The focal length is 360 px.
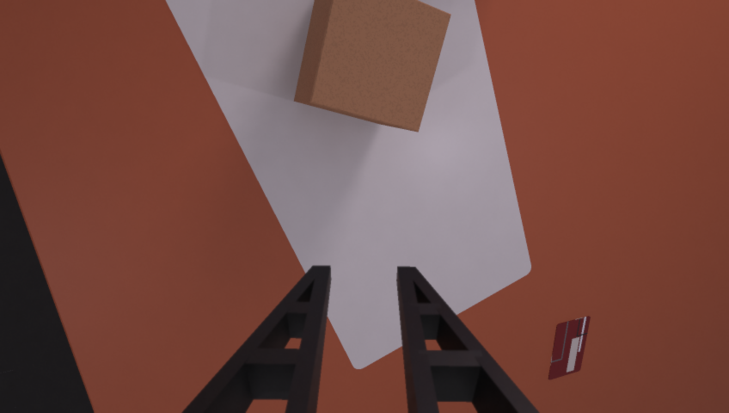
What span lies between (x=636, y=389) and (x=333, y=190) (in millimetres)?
578

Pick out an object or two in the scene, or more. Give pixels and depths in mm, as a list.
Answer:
- box (372, 59): 221 mm
- card (568, 347): 472 mm

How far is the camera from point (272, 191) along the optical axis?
0.298 m

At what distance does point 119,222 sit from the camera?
0.270 meters

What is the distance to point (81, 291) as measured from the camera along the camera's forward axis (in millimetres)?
275

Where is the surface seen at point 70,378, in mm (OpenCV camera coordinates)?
(-920, 536, 1137)

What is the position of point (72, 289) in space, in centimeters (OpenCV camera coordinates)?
(-21.9, 6.2, 27.3)

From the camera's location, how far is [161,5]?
242 millimetres

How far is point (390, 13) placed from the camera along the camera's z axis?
0.217 metres

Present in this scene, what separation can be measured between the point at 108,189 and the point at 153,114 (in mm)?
63

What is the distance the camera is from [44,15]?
0.225 meters

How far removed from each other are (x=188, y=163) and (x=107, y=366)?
0.182m

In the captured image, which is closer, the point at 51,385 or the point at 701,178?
the point at 701,178

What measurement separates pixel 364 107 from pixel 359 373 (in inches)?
11.03

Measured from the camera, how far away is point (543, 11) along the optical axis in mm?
330

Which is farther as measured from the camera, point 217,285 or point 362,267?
point 362,267

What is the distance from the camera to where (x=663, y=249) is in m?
0.478
